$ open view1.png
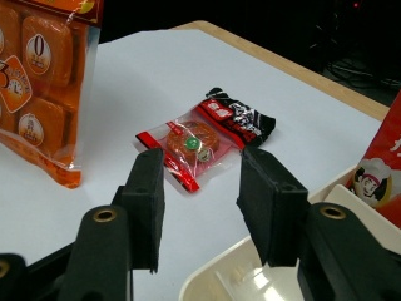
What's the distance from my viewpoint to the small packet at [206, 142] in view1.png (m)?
~0.327m
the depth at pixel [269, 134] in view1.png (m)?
~0.351m
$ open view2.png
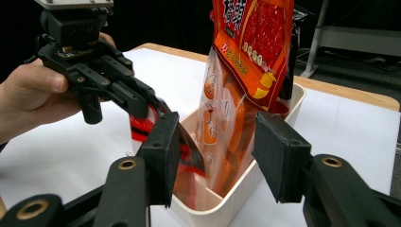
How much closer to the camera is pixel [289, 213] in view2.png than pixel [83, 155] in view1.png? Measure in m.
0.078m
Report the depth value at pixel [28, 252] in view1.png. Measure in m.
~0.242m
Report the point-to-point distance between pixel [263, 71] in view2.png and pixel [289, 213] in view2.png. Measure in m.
~0.194m
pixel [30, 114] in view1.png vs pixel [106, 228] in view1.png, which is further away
Pixel [30, 114] in view1.png
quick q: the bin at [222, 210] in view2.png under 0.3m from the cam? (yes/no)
Yes
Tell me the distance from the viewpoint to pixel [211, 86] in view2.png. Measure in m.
~0.279m
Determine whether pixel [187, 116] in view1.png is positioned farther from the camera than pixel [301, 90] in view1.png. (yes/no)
No
